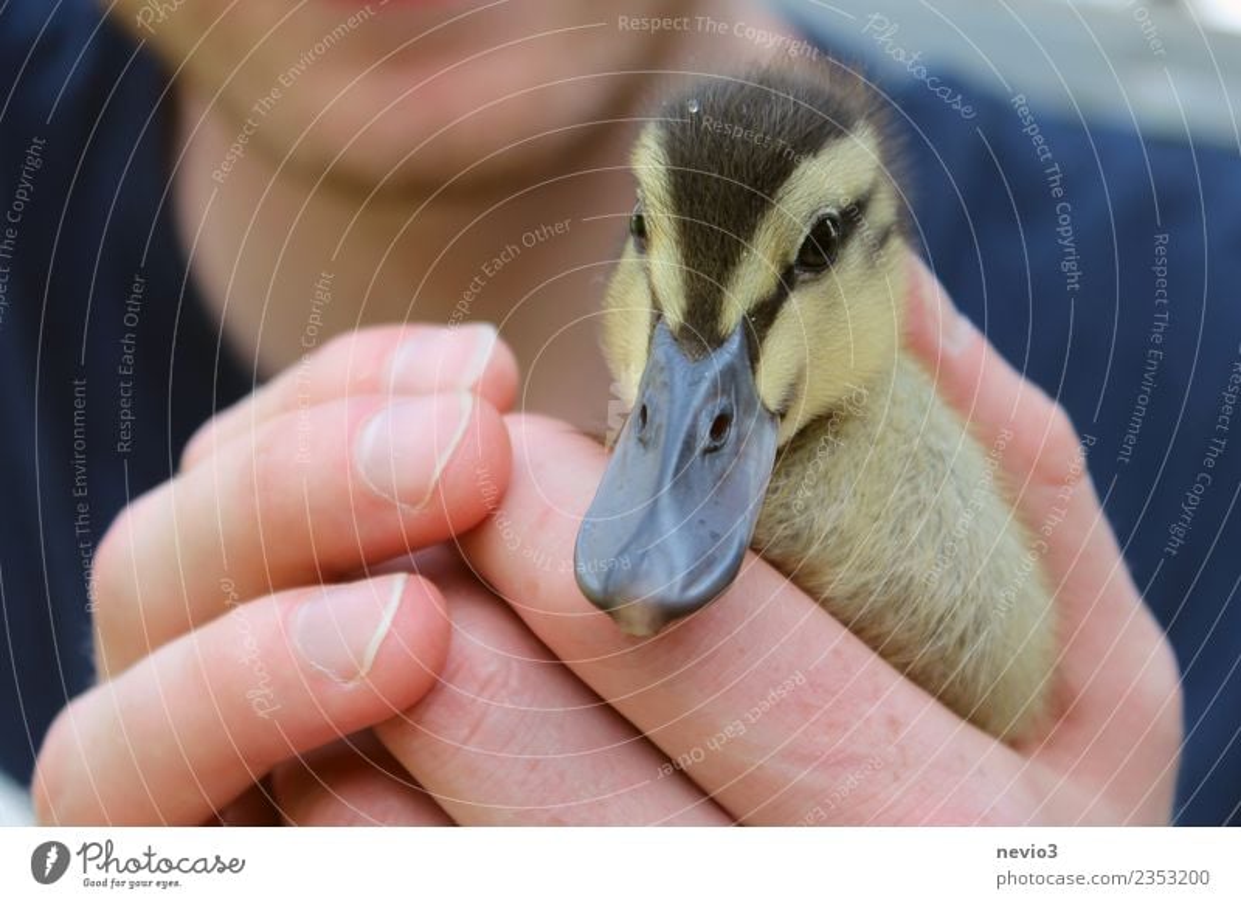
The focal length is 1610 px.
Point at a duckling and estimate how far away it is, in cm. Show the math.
Location: (802, 402)
Edge pixels: (681, 100), (1002, 737)
Span in pixels = √((1002 - 681)² + (737 - 100)²) = 713 px
Actual span ≈ 6.8 cm
Depth = focal length × actual span / span in pixels = 1610 × 6.8 / 713 = 15.4 cm
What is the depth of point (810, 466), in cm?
15.9
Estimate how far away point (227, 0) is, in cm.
17.2
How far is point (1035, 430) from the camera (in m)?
0.181
